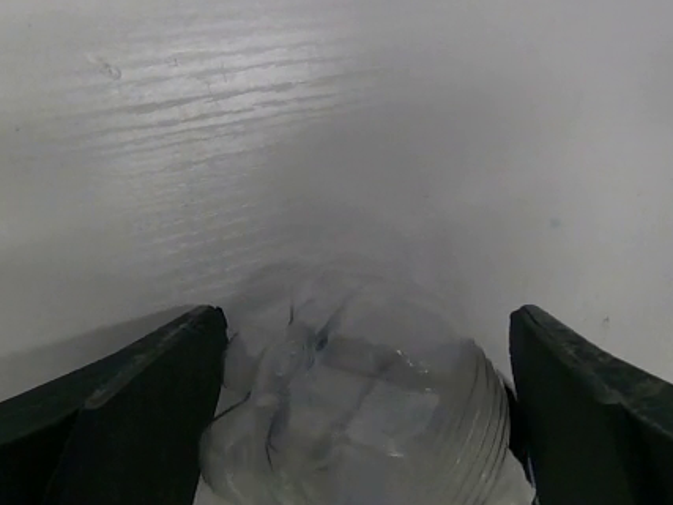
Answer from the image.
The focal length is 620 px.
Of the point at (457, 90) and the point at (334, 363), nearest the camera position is the point at (334, 363).
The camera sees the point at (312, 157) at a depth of 160 millimetres.
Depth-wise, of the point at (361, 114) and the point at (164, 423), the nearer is the point at (164, 423).
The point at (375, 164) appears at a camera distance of 167 millimetres.
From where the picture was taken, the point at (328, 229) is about 163 millimetres away.
